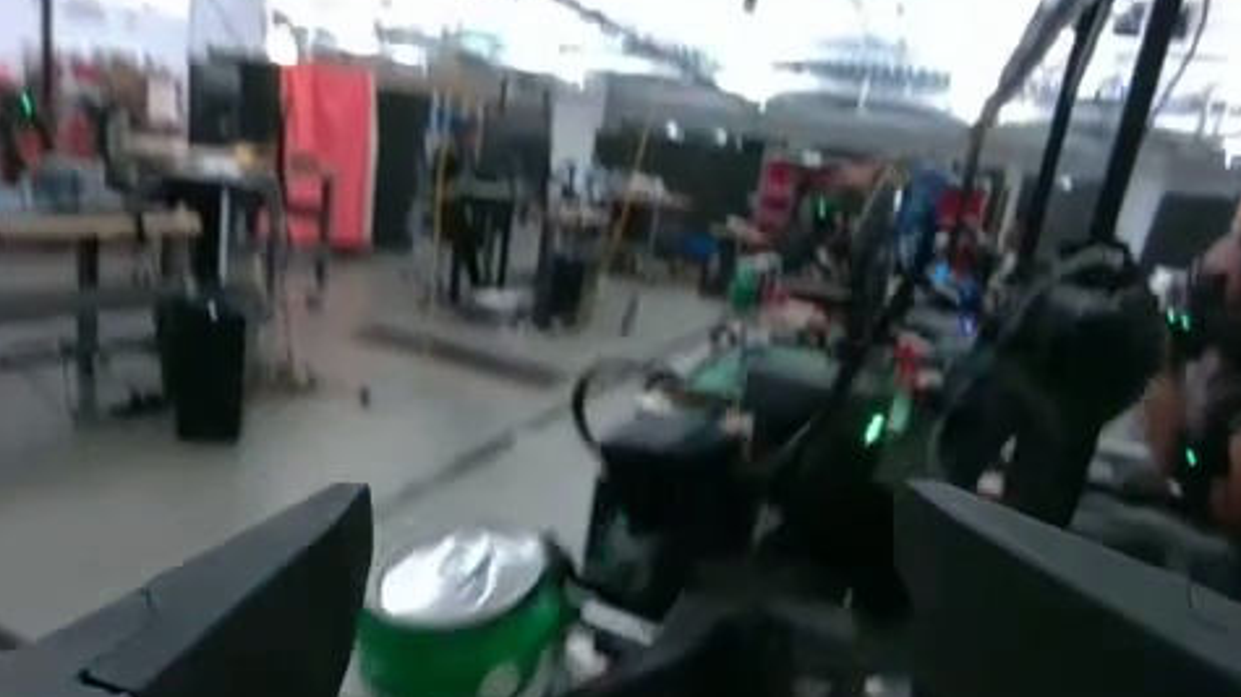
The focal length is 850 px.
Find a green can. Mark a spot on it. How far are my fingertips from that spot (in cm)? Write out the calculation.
Where the fingertips would meet: at (643, 523), depth ≈ 11.0 cm
Green can: at (468, 614), depth ≈ 23.8 cm
Ahead = object depth - fingertip depth = 23.8 - 11.0 = 12.8 cm
Right of the fingertips ≈ -3.7 cm
Down from the fingertips ≈ 4.8 cm
Total distance = √(ahead² + right² + down²) = √(12.8² + (-3.7)² + 4.8²) = 14.2 cm
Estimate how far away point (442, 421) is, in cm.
399.0
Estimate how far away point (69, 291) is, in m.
3.307
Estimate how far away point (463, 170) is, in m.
5.740
